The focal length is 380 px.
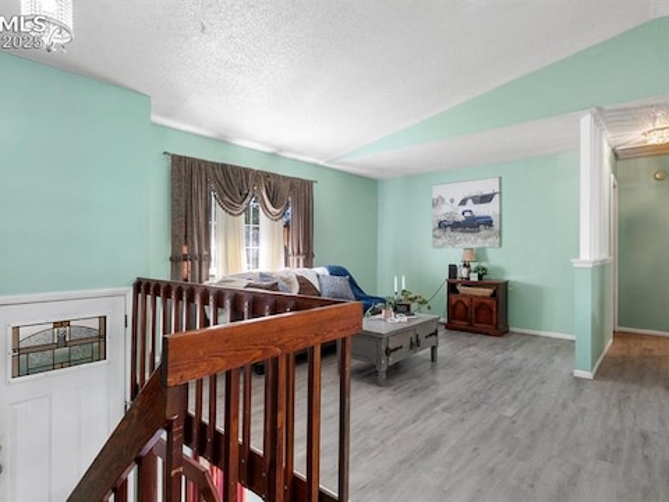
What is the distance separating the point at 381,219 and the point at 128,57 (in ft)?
17.2

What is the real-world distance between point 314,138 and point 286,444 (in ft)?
13.4

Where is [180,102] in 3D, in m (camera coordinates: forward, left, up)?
(3.41, 1.43, 1.38)

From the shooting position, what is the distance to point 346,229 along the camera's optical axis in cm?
648

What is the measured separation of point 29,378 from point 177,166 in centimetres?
240

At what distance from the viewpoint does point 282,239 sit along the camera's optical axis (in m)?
5.28

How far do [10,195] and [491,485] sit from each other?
3333 mm

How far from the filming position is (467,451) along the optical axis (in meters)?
2.41

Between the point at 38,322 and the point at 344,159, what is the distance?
4352 millimetres

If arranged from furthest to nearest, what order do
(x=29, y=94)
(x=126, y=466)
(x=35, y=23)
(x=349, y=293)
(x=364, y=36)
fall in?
1. (x=349, y=293)
2. (x=364, y=36)
3. (x=29, y=94)
4. (x=35, y=23)
5. (x=126, y=466)

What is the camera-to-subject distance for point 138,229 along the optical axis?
9.50ft

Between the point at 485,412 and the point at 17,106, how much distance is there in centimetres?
394

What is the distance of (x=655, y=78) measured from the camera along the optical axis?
3.39 meters

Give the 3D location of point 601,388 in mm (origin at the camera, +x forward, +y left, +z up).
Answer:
(3488, -2392, -1234)

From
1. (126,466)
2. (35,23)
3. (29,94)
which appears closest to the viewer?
(126,466)

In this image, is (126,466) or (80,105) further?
(80,105)

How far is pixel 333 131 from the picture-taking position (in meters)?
4.69

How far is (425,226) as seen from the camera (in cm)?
665

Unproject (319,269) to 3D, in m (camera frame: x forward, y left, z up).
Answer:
(5.35, 0.22, -0.27)

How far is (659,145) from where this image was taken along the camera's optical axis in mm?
5132

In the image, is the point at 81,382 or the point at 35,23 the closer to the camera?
the point at 35,23

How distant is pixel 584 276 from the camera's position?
379 centimetres

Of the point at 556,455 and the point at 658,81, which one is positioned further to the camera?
the point at 658,81
